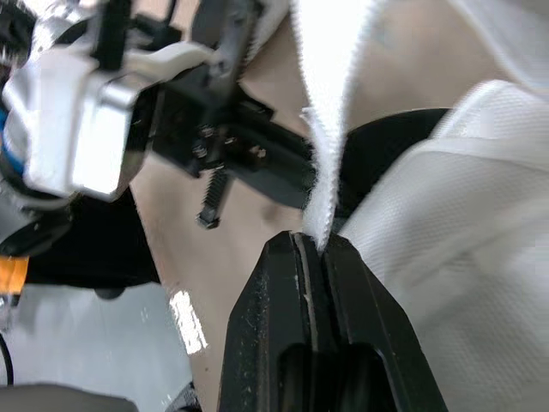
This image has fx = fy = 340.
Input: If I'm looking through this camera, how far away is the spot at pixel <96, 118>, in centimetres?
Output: 10.5 centimetres
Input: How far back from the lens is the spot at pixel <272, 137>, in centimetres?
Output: 15.7 centimetres
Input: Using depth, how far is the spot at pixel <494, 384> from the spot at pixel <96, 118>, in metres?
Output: 0.131 metres
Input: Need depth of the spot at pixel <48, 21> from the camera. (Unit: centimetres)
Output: 16.8 centimetres
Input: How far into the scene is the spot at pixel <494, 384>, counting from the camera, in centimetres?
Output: 7.8 centimetres
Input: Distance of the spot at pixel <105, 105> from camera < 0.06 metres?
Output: no
